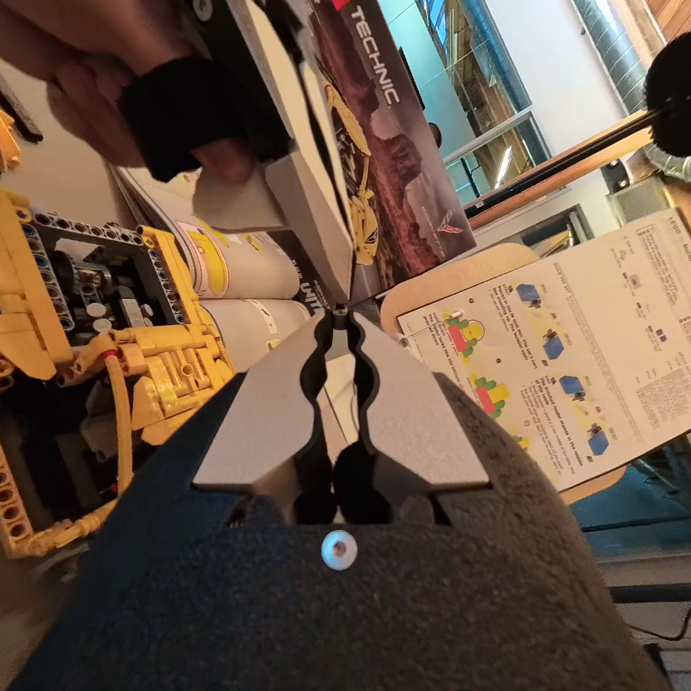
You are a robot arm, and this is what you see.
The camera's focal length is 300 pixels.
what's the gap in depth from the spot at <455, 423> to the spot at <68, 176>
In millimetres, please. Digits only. 137
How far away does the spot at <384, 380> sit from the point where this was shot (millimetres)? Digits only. 92
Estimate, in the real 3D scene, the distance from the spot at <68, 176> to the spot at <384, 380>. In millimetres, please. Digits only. 280
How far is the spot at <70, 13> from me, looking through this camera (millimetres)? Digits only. 90
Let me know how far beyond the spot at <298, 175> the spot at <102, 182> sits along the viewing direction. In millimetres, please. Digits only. 133
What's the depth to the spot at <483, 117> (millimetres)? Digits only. 3718
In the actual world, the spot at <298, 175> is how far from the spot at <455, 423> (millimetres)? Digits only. 95
